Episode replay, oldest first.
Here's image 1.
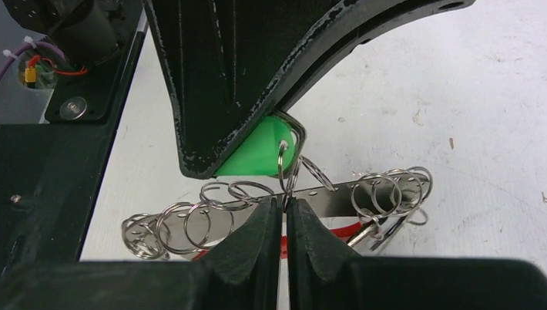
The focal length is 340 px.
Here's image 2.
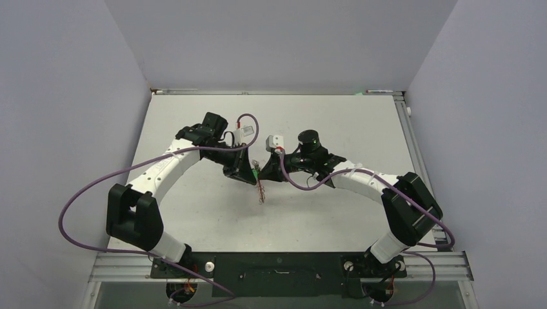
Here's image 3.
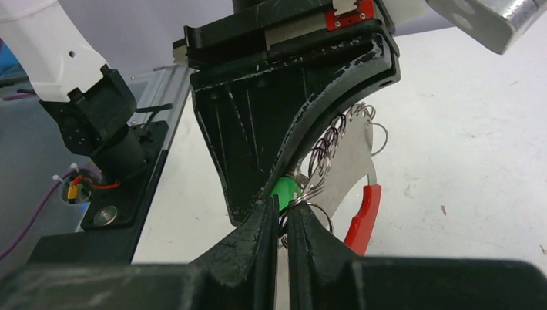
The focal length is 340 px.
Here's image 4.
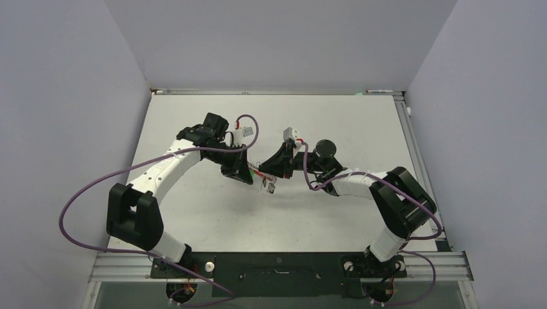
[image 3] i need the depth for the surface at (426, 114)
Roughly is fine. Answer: about 0.45 metres
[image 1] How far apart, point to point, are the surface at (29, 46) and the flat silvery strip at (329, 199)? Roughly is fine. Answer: about 0.45 metres
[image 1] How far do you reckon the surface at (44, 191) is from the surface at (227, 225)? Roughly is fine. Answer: about 0.27 metres
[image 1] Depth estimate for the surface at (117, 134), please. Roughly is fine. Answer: about 0.36 metres
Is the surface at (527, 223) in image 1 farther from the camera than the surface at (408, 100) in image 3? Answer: no
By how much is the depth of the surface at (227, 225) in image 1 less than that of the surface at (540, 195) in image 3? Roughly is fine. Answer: 0.17 metres
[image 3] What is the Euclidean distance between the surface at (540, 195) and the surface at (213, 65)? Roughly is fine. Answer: about 0.36 metres
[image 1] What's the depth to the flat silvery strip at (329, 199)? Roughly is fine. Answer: about 0.16 metres
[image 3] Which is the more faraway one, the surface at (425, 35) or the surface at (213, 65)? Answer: the surface at (425, 35)
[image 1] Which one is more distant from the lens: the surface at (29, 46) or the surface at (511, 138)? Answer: the surface at (29, 46)
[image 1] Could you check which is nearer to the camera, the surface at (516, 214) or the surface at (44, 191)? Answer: the surface at (516, 214)
